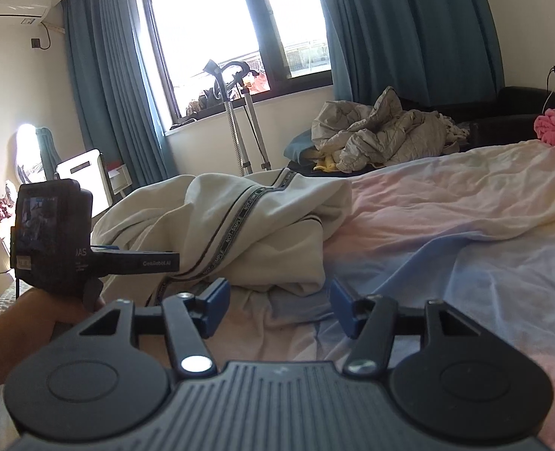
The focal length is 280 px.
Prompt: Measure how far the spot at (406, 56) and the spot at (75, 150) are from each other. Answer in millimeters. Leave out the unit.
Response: 2382

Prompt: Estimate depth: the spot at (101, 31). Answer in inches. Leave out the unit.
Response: 54.8

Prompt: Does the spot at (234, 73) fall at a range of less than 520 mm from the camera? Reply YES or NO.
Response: NO

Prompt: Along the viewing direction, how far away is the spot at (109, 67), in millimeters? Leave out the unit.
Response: 1510

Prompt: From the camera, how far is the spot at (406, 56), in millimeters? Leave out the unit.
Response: 1343

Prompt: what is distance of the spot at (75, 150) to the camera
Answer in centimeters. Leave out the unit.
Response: 166.7

